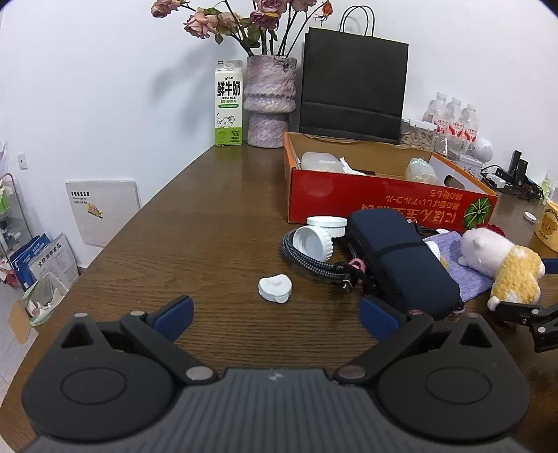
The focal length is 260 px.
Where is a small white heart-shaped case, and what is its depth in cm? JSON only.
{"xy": [274, 288], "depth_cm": 21.7}
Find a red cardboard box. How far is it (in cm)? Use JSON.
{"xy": [384, 202], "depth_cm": 30.2}
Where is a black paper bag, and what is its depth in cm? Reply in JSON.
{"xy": [352, 87], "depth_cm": 54.4}
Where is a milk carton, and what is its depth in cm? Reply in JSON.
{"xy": [228, 105], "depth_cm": 60.5}
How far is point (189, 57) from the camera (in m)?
0.618
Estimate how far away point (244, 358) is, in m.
0.170
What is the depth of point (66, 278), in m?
1.035
